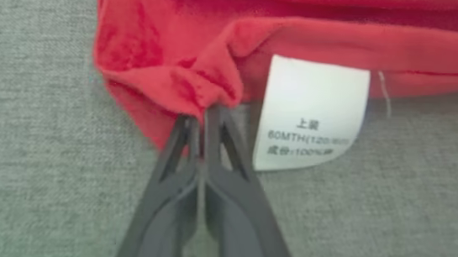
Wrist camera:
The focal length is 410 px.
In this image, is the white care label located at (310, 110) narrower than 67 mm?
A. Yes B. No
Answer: A. Yes
